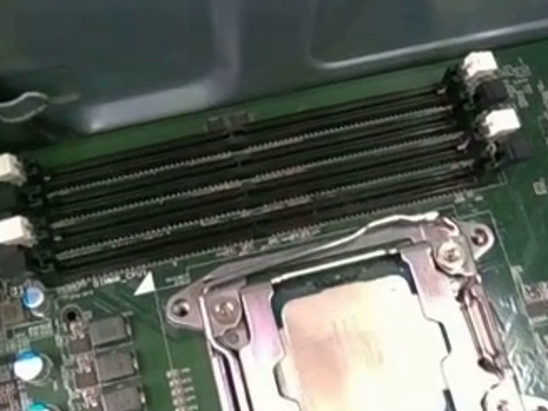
Does pixel <480, 204> lie farther from the camera than pixel <122, 25>? Answer yes or no.
yes
Pixel <480, 204> is how far from the cpu cover @ <450, 386> in millimeters?
approximately 60 mm
what depth is the cpu cover @ <450, 386> at
In millimeters, please.
approximately 183 mm
Please verify whether the lens is less than 400 mm from pixel <527, 276>. Answer yes or no.
yes
Along the viewing direction, how far away is pixel <209, 301> in millimeters?
approximately 192 mm
